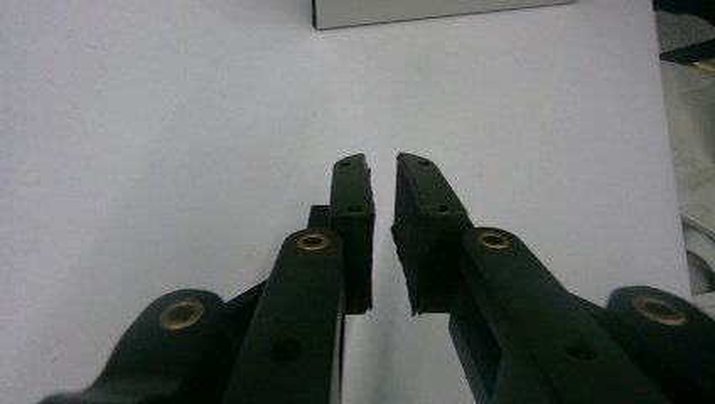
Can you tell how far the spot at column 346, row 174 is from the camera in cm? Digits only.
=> 9.7
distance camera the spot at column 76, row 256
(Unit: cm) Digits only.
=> 12.1
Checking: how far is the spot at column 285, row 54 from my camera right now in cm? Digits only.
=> 17.2
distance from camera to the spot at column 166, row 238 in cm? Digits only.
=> 12.8
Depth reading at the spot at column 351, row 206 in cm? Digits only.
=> 8.3
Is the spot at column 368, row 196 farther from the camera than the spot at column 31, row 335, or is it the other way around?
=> spot at column 31, row 335
